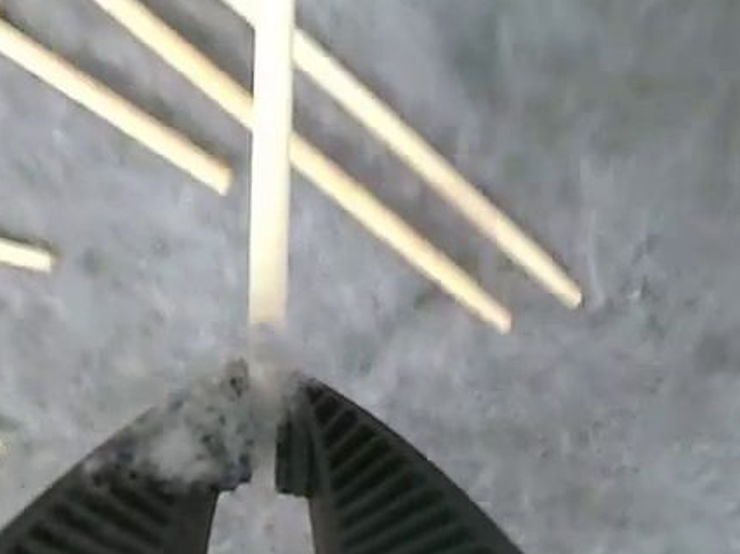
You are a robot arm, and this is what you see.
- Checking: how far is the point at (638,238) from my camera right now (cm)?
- About 18.4 centimeters.
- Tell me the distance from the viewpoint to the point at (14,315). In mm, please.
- Depth: 184 millimeters.
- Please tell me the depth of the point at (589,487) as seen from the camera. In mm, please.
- 210 millimeters or so.
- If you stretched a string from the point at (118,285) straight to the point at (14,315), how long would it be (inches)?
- My estimate is 1.0 inches.
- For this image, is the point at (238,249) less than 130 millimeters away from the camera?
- no
